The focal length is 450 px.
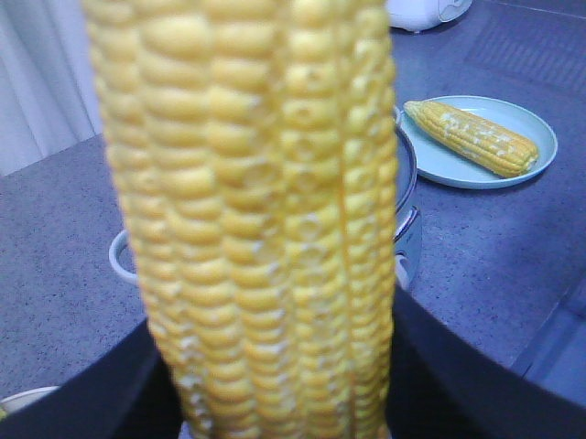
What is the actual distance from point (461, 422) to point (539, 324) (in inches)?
15.11

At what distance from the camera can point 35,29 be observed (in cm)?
60.6

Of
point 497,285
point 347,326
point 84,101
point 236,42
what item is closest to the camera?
point 236,42

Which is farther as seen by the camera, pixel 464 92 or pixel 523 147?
pixel 464 92

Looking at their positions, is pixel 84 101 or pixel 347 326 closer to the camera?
pixel 347 326

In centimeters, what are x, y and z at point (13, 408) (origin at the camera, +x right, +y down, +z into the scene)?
(-21.5, 16.9, 36.3)

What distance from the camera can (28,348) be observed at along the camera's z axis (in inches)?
16.47

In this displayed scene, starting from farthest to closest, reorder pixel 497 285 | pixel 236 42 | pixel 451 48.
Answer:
pixel 451 48, pixel 497 285, pixel 236 42

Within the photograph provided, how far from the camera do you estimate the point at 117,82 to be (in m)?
0.070

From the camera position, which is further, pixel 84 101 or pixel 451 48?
pixel 451 48

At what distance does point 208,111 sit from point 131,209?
2.5 cm

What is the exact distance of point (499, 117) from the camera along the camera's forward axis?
0.611 m

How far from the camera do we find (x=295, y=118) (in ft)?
0.227

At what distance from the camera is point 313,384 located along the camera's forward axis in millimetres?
87

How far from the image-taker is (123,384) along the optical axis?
0.076 m

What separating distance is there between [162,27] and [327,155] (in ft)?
0.101

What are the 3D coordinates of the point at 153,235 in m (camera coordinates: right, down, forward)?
(-0.022, 0.006, 0.079)

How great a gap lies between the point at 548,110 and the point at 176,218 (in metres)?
0.686

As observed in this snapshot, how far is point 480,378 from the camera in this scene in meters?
0.073

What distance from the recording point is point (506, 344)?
378 mm

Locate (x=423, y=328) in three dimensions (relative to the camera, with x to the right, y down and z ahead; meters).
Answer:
(0.028, 0.026, 0.089)

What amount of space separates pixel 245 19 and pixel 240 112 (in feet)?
0.042
